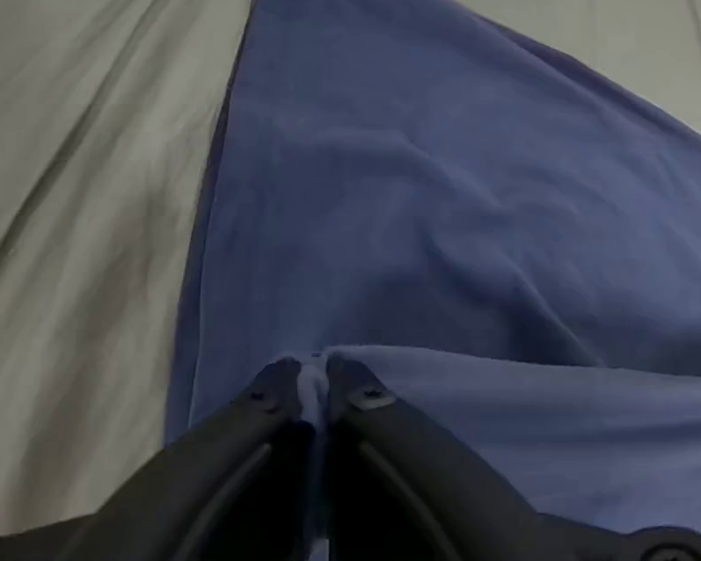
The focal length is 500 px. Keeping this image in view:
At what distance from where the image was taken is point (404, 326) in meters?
0.212

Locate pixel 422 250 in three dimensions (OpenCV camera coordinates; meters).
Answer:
(0.031, -0.013, 0.217)

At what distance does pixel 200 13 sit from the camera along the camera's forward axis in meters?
0.198

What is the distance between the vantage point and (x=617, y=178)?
30.4cm

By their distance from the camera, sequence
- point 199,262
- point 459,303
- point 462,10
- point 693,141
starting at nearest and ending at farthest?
point 199,262, point 459,303, point 462,10, point 693,141

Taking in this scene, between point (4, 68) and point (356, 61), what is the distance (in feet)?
0.530

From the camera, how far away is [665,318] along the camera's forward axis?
30.1 cm

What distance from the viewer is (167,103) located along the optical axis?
18.5 cm

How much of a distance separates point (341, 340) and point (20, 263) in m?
0.123

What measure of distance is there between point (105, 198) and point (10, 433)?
0.305ft

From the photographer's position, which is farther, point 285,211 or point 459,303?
point 459,303

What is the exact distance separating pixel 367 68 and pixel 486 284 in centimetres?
11.8

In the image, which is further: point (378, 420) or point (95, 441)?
point (95, 441)

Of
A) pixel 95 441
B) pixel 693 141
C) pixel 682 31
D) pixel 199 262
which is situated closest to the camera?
pixel 95 441

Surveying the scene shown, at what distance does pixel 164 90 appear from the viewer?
0.186m

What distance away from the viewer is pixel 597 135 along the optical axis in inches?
11.78

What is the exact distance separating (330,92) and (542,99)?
0.475 ft

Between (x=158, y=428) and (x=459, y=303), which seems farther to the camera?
(x=459, y=303)

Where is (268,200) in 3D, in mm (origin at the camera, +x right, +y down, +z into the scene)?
(-33, -31, 195)

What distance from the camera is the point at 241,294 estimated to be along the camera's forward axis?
0.185 m

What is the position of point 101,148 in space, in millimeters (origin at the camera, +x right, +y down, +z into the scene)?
(-95, -48, 171)

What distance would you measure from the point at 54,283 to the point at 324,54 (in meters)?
0.156

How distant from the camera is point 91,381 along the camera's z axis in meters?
0.158
